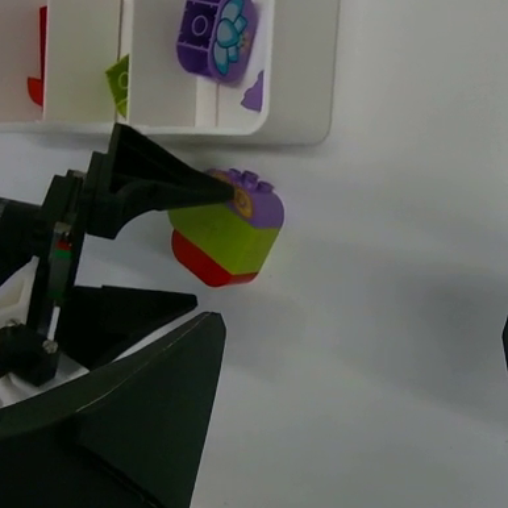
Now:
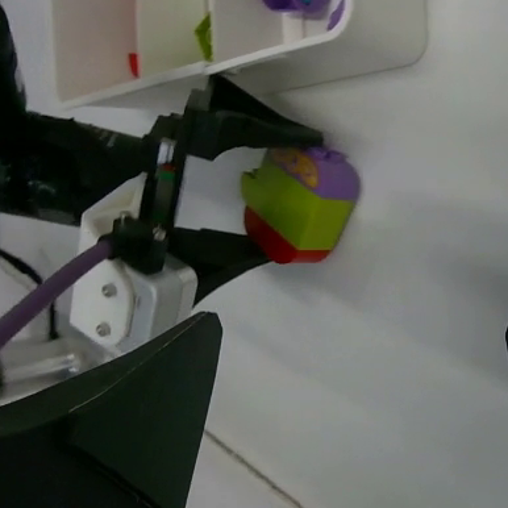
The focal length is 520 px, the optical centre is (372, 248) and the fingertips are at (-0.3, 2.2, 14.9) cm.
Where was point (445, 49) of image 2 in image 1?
[347, 128]
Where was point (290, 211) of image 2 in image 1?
[224, 238]
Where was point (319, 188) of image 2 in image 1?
[252, 218]
